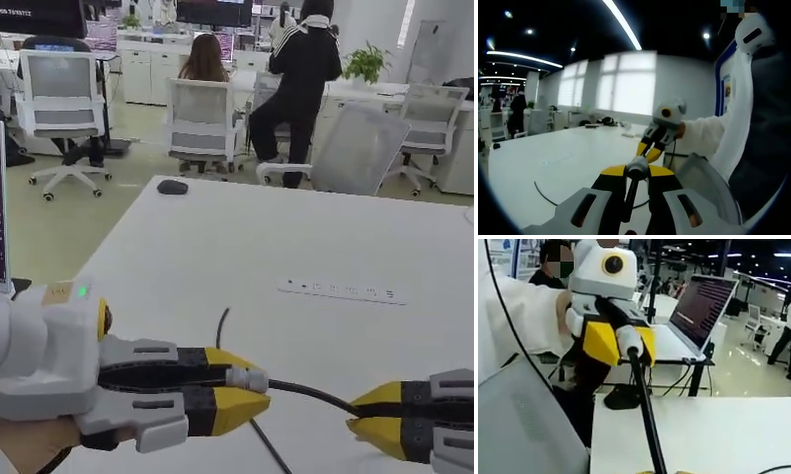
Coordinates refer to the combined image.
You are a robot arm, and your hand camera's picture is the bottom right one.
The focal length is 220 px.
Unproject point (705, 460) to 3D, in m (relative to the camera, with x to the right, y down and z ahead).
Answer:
(0.152, 0.230, 0.422)

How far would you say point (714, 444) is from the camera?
47.1cm

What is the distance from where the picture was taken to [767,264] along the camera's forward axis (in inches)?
180.47

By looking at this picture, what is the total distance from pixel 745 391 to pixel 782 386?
31.34 inches

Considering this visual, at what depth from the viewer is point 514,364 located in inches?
11.34

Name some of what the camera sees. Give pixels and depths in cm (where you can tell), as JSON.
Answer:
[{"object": "gland", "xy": [630, 343], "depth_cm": 16.5}, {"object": "cable", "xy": [653, 442]}]

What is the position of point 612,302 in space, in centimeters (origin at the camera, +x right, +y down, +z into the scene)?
(-2.8, -6.5, 25.6)

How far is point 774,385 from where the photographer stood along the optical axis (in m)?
2.566

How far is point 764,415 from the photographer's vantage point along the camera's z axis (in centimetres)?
59.8

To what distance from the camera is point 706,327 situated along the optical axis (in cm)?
59.2

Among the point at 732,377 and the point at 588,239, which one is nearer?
the point at 588,239

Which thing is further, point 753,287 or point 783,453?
point 753,287

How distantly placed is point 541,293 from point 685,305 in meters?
0.583

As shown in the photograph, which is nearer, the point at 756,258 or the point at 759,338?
the point at 759,338

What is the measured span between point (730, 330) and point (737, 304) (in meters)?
0.857

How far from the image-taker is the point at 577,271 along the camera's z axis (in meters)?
0.240

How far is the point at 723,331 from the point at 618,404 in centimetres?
171.6

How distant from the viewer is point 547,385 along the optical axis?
14.08 inches
